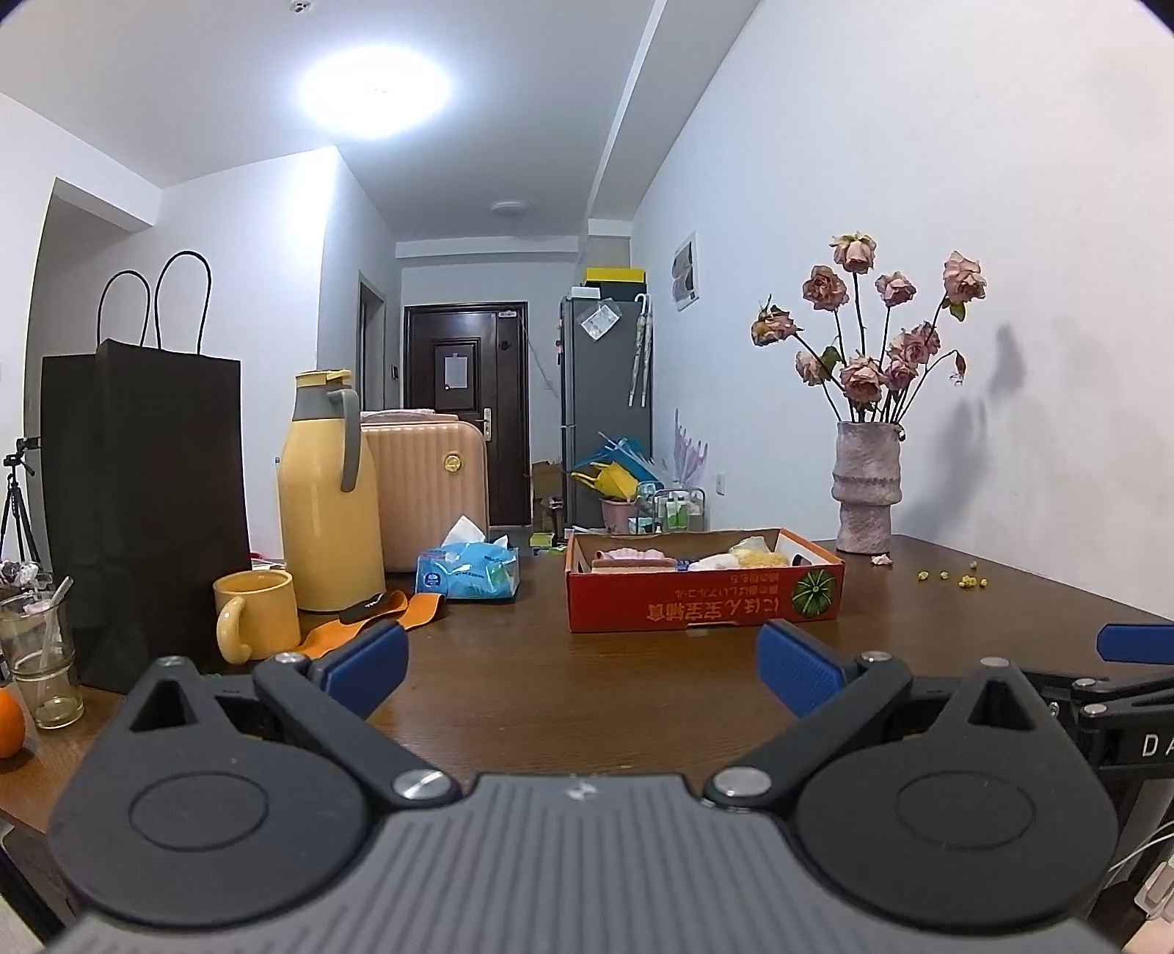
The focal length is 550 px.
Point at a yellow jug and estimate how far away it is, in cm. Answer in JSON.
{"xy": [326, 500], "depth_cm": 61.6}
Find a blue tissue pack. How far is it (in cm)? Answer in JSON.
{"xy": [467, 570], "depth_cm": 69.0}
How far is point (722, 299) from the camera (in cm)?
212.2
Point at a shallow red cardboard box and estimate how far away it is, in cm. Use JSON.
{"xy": [704, 598], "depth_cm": 58.1}
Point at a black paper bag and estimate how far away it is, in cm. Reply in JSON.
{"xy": [142, 500], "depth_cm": 36.6}
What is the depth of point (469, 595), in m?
0.686
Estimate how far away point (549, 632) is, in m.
0.591
